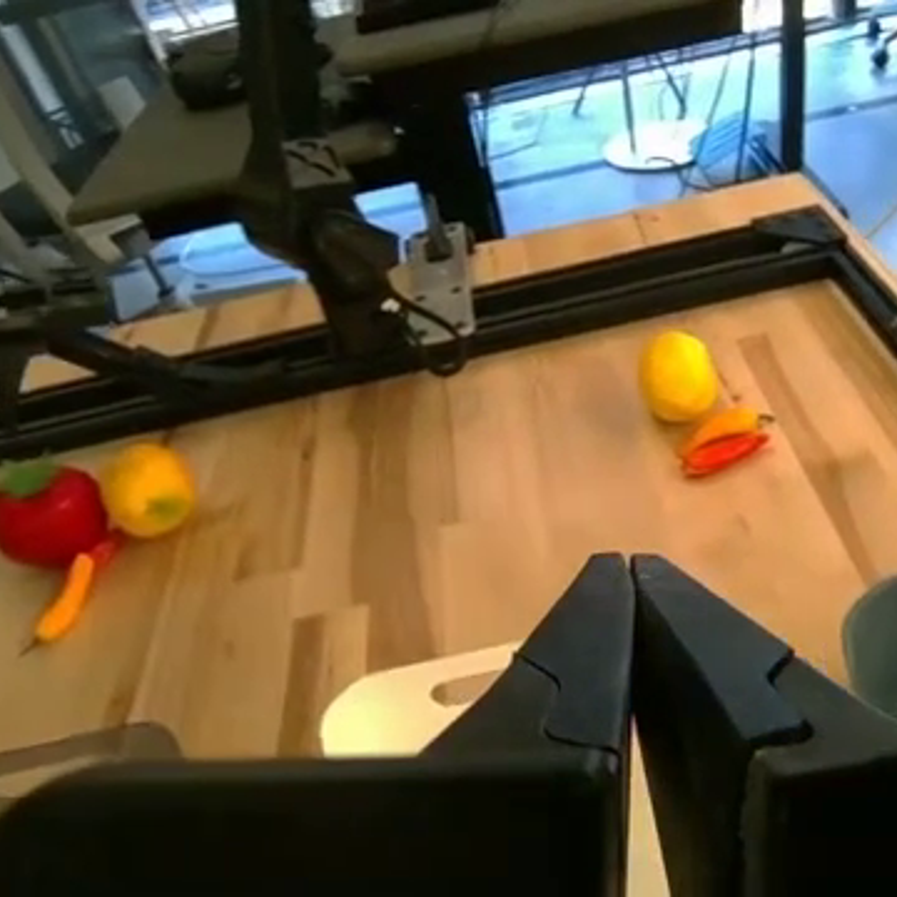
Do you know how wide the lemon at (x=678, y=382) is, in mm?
49 millimeters
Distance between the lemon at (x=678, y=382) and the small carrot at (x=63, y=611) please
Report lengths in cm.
40.3 centimeters
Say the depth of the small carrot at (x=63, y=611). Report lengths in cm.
48.6 centimeters
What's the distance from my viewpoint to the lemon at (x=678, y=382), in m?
0.513 meters
